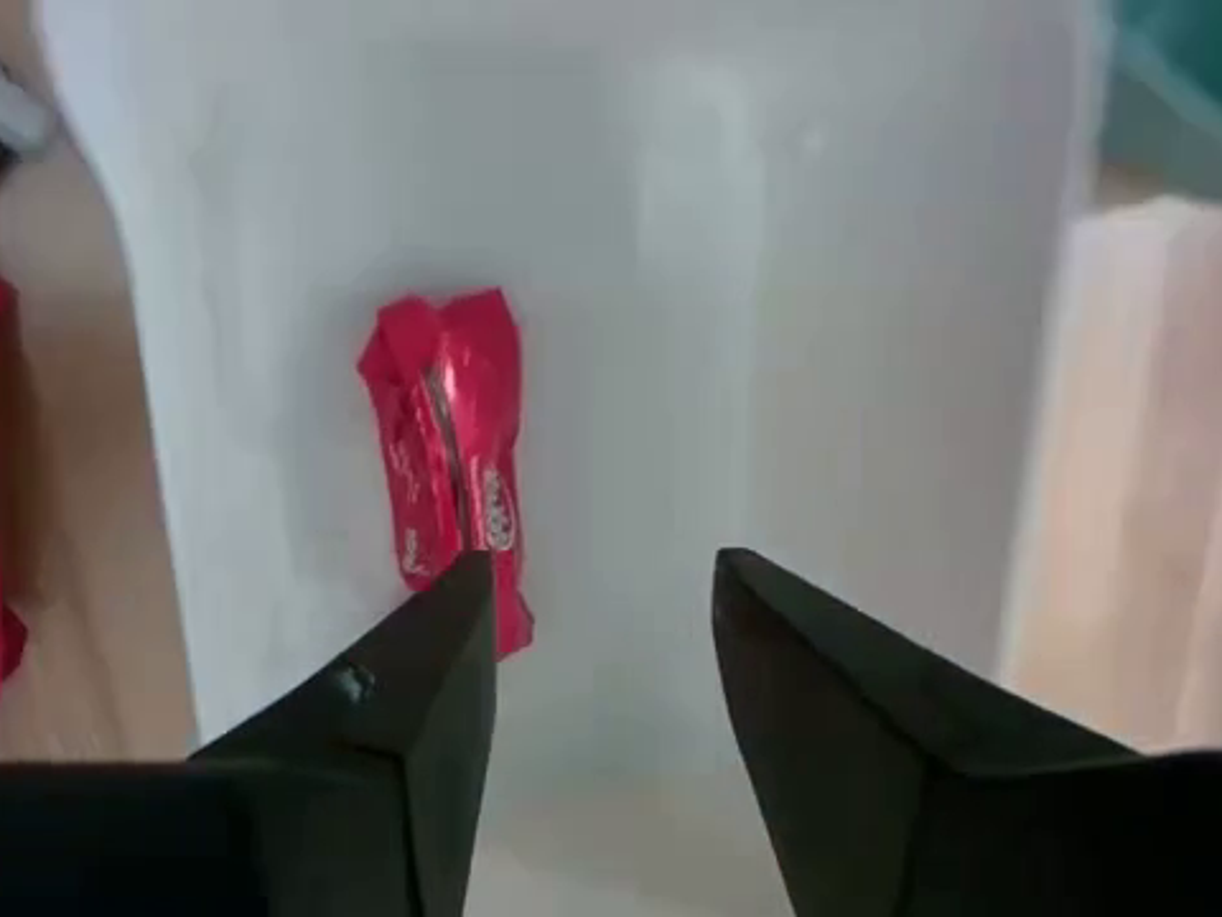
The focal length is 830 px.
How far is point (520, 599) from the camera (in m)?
0.189
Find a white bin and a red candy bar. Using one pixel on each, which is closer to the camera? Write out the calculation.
White bin: pixel (759, 182), depth ≈ 19.0 cm
Red candy bar: pixel (441, 368), depth ≈ 16.1 cm
Depths: 16.1 < 19.0
Answer: red candy bar
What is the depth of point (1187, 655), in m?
0.292
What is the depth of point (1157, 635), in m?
0.284
